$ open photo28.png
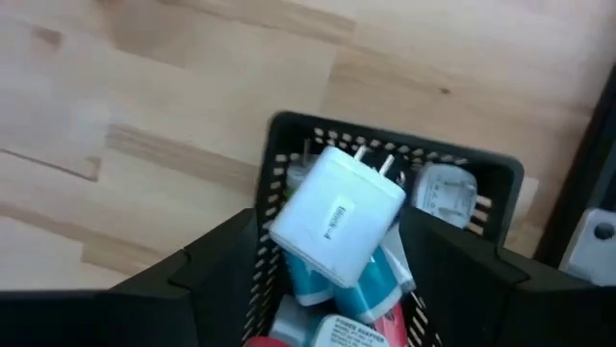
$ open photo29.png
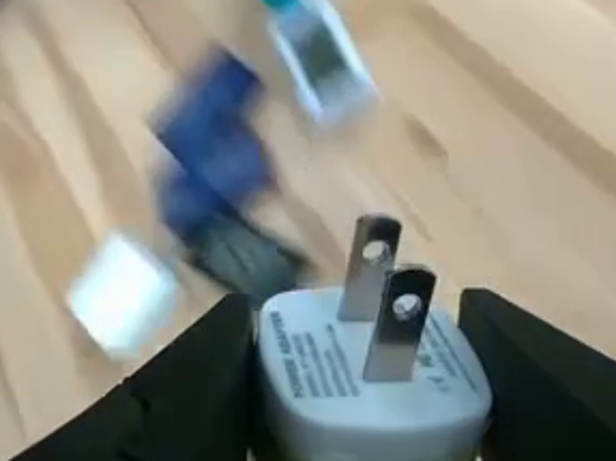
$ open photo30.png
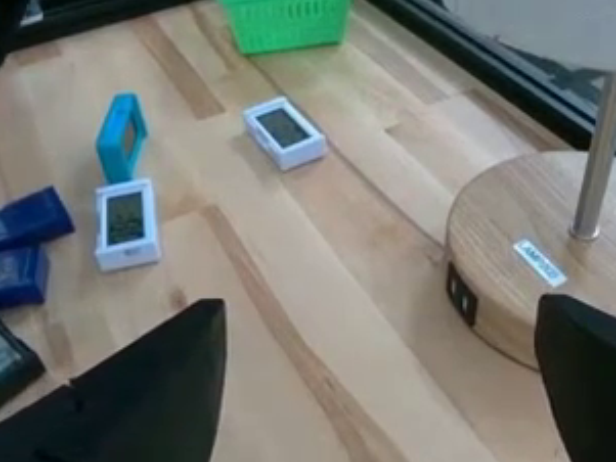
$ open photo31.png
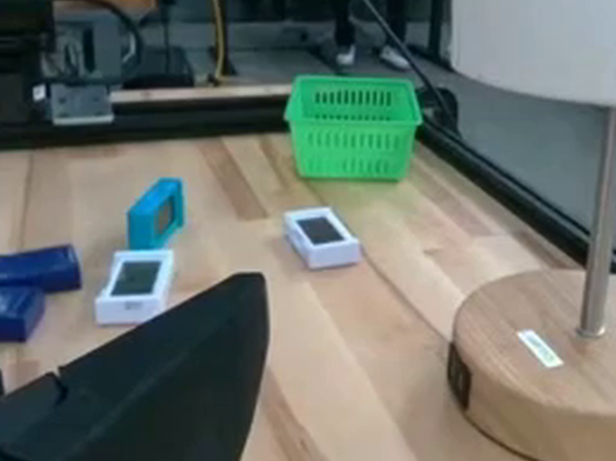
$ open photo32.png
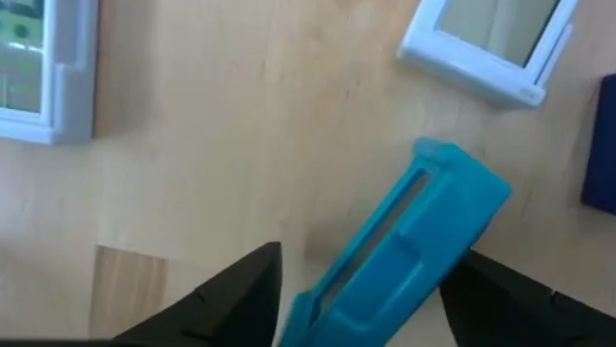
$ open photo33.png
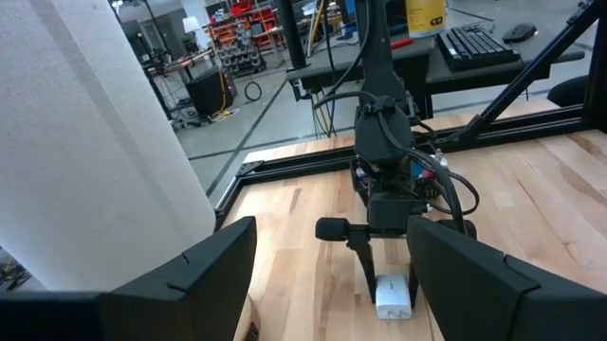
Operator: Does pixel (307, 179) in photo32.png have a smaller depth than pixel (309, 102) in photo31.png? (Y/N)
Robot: Y.
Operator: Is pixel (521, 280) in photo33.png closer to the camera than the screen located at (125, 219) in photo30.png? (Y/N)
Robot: Y.
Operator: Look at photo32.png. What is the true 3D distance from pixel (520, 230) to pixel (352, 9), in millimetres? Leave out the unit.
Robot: 74
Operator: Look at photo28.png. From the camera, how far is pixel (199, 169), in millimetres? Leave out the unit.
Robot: 202
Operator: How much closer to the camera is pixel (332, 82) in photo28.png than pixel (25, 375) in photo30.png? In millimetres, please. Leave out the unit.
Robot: 147
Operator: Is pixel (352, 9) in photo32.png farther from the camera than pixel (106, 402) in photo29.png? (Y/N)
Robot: Y.
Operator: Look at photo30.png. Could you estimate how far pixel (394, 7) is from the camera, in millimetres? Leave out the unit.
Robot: 598
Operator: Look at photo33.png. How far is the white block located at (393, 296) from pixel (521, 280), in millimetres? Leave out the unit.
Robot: 319
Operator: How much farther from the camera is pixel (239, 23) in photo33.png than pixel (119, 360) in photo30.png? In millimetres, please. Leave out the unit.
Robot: 5195
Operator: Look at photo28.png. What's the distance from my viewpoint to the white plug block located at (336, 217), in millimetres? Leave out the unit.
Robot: 131
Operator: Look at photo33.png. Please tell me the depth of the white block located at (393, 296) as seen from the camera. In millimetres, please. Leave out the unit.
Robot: 352
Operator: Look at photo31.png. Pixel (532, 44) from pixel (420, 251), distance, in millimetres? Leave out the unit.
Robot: 283
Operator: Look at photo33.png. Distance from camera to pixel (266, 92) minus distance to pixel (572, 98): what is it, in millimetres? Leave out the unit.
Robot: 4467
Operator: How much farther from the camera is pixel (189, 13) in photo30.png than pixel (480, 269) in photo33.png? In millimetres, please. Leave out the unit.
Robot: 571
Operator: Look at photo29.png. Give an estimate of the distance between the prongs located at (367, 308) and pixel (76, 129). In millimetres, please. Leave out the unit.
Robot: 387
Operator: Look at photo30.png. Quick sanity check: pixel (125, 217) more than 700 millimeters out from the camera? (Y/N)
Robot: N.
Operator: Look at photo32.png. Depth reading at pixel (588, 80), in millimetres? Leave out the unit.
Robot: 97
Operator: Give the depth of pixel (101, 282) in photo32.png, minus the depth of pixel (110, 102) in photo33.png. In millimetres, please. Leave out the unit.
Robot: -84
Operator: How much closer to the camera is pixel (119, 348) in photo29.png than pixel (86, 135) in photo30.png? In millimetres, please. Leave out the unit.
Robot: 154
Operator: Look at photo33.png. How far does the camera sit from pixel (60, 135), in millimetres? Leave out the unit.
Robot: 188
